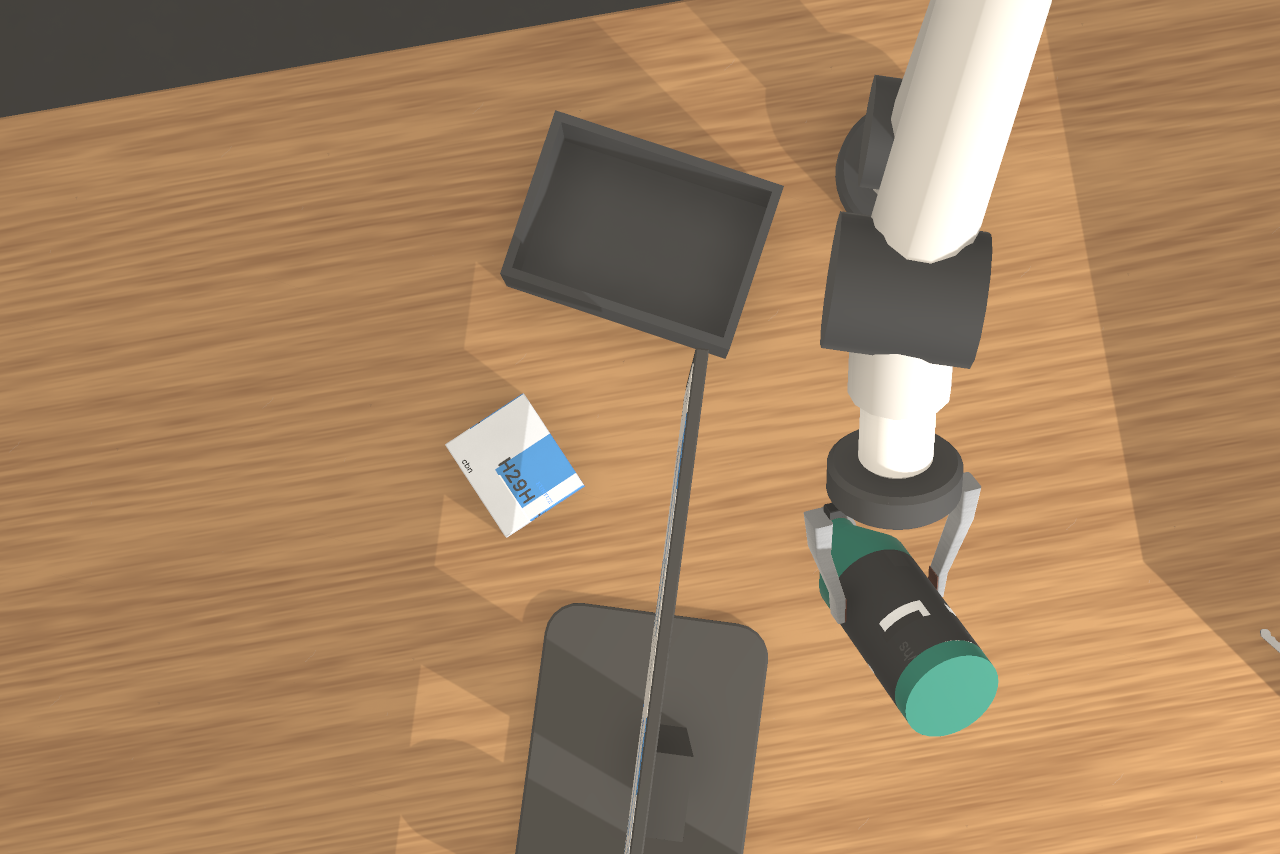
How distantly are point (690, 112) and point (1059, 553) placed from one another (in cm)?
43.8

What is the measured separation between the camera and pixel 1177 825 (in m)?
1.896

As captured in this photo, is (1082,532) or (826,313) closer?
(826,313)

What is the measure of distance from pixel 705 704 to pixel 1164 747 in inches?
13.74

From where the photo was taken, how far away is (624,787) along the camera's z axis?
1.888 metres

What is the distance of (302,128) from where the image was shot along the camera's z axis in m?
1.923

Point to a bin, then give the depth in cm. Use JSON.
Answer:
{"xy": [640, 234], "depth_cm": 191.5}

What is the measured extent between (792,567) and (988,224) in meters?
0.302

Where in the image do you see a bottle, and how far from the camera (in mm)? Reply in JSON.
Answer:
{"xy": [909, 633], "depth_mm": 1512}

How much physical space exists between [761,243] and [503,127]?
0.770 feet

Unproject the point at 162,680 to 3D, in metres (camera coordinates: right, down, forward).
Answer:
(-0.362, 0.192, 1.902)

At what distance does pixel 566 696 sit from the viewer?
1.891 meters

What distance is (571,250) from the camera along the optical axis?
191.5 cm

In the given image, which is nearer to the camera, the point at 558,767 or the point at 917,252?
the point at 917,252

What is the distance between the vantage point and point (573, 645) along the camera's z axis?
6.211 feet

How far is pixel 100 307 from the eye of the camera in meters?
1.916

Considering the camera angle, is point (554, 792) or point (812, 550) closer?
point (812, 550)

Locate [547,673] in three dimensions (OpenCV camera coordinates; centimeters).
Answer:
(-7.0, 18.6, 189.2)

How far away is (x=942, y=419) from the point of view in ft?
6.270
